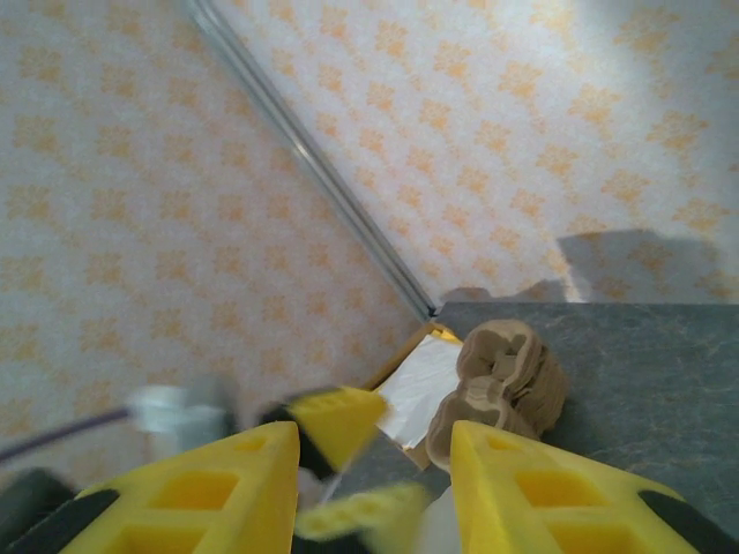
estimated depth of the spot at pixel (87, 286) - 25.0in
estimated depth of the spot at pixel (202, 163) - 29.5in
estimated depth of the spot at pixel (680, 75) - 18.5in
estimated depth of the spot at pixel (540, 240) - 29.1in
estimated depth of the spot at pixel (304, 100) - 31.5in
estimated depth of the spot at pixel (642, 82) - 19.4in
